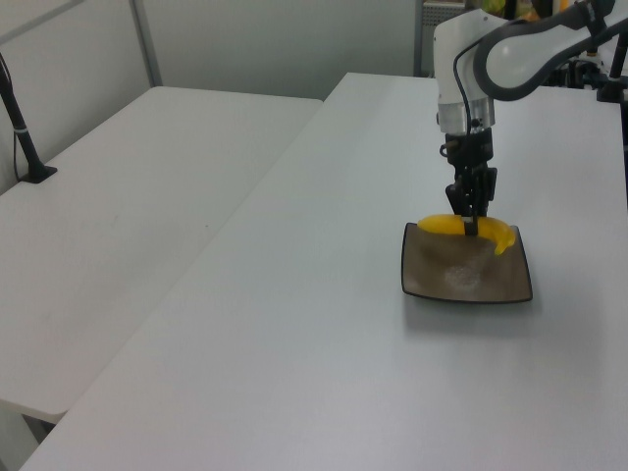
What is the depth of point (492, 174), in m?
1.05
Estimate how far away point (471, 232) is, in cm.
102.3
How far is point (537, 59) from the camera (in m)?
0.80
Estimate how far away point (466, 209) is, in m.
0.99
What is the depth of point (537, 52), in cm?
80.1
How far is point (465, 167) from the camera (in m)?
0.98
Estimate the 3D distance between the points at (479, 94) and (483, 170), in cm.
14.2
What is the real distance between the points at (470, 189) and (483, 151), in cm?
6.8
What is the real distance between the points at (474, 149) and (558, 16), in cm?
24.1
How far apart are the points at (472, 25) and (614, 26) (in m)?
0.20
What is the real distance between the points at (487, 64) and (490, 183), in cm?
27.3
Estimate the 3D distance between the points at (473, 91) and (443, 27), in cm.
10.8
